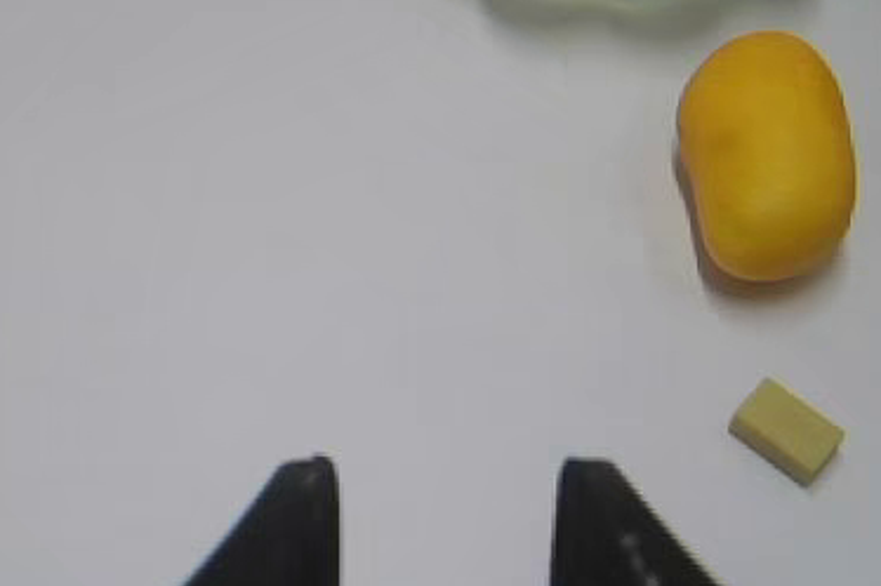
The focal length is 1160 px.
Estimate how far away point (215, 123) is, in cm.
50.1
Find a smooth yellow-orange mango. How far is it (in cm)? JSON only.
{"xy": [764, 132], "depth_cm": 42.9}
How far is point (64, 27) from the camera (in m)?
0.542
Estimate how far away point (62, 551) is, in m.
0.372
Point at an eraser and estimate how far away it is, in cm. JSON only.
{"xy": [776, 422], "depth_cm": 39.4}
